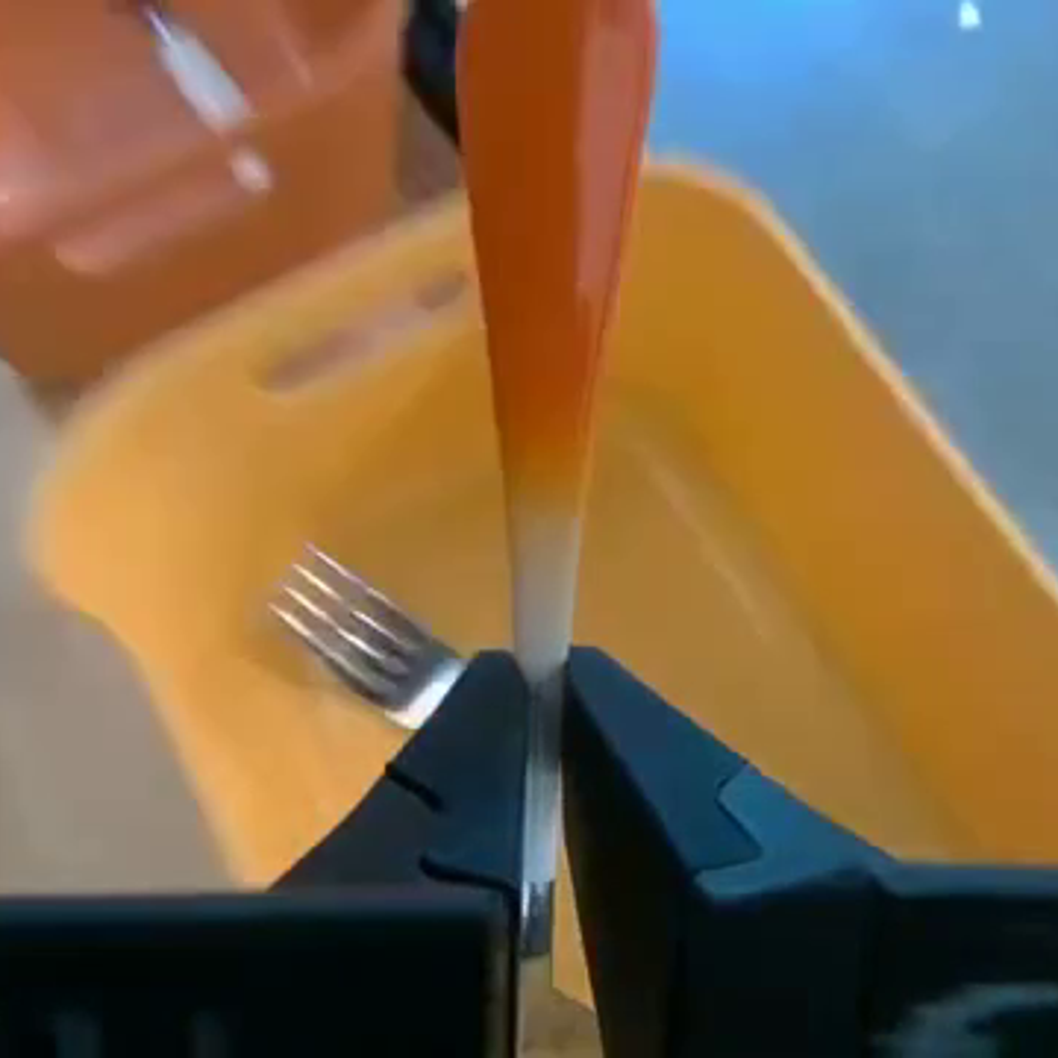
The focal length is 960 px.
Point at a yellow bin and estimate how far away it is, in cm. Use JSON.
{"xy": [821, 589], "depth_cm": 20.1}
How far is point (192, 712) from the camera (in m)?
0.186
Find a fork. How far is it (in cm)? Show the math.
Pixel: (377, 648)
Opposite edges: (336, 672), (390, 603)
Size in pixels = sqrt((390 - 336)^2 + (672 - 603)^2) = 88 px
Actual size: about 2.0 cm
Depth = focal length * actual size / size in pixels = 960 * 2.0 / 88 = 21.8 cm
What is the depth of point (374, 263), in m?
0.179
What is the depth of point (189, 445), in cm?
17.6
